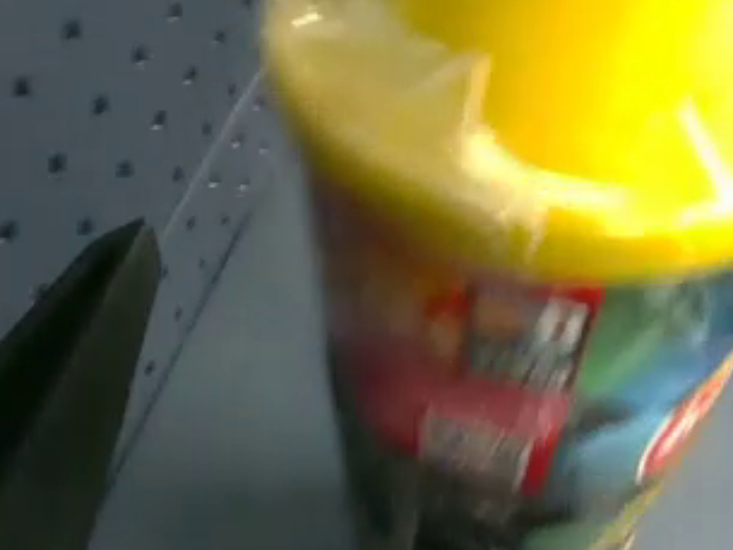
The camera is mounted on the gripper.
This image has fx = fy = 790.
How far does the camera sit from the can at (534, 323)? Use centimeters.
7.5 centimeters
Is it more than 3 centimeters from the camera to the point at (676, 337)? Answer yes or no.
Yes
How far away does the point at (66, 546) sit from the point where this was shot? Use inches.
3.6 inches
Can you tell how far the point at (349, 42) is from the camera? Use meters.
0.078 meters
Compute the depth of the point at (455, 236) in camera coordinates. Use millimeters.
69 millimeters
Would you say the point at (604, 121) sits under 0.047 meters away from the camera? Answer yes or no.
No
